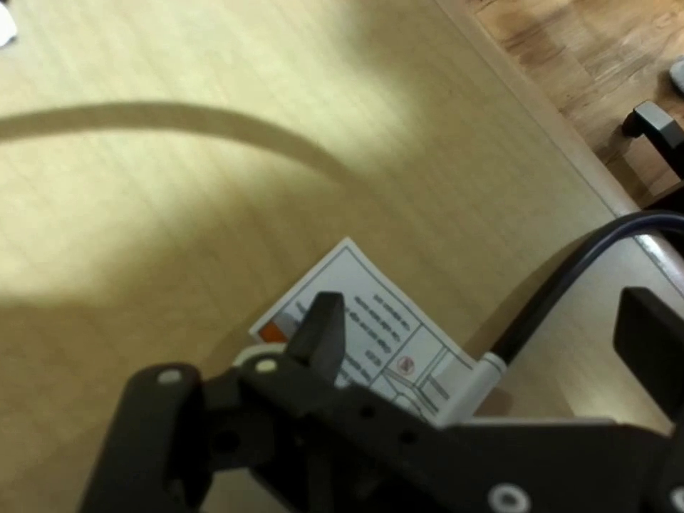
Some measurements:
<question>Which is farther out, the white sleeve at column 472, row 391 or the spot at column 642, row 163?
(1) the white sleeve at column 472, row 391
(2) the spot at column 642, row 163</question>
<answer>2</answer>
<question>Which one is more in the foreground, the printed paper tag at column 380, row 313 or the spot at column 410, row 26?
(1) the printed paper tag at column 380, row 313
(2) the spot at column 410, row 26</question>
<answer>1</answer>
<question>Depth reading at the spot at column 549, row 210?
(1) 9.6 cm
(2) 20.0 cm
(3) 41.4 cm</question>
<answer>2</answer>
<question>Guess how far the spot at column 271, row 192 is from the lens.
(1) 17.5 cm
(2) 8.2 cm
(3) 3.9 cm</question>
<answer>1</answer>
<question>how far away is the printed paper tag at column 380, row 313 from the white sleeve at column 472, row 391
(1) 15.9 cm
(2) 7.9 cm
(3) 2.0 cm
(4) 3.9 cm</question>
<answer>4</answer>
<question>Report the point-to-point distance between the spot at column 102, row 219 and the spot at column 549, row 210.
(1) 15.7 cm
(2) 8.5 cm
(3) 4.6 cm</question>
<answer>1</answer>
